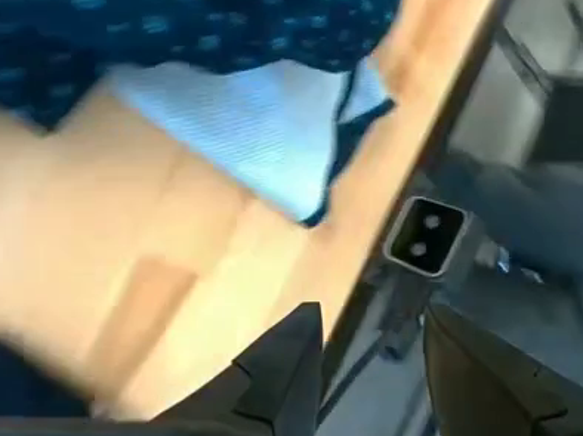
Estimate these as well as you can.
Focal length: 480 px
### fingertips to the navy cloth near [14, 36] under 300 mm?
Yes.

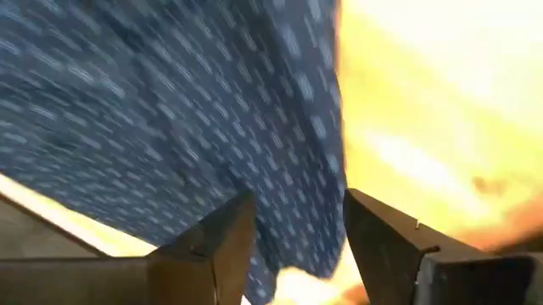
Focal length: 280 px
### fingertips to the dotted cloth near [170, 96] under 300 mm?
Yes.

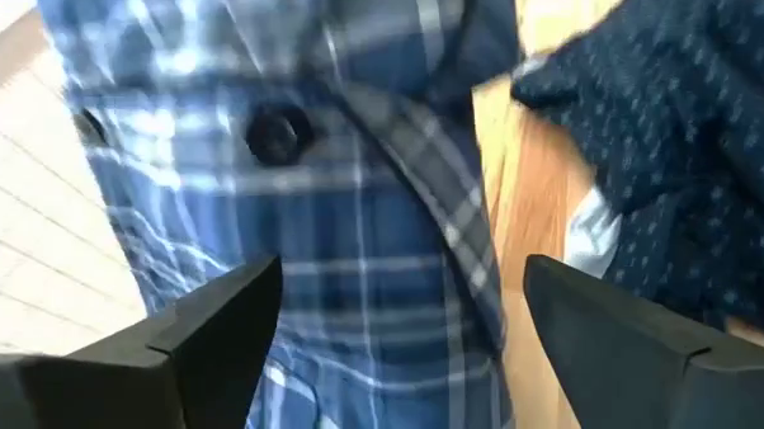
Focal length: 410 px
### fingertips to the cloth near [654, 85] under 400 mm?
Yes.

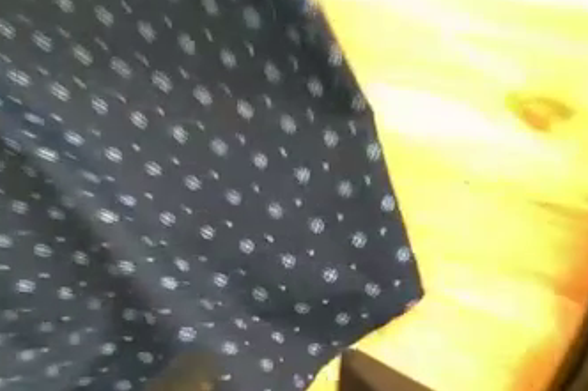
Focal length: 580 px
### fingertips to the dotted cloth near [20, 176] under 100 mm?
No.

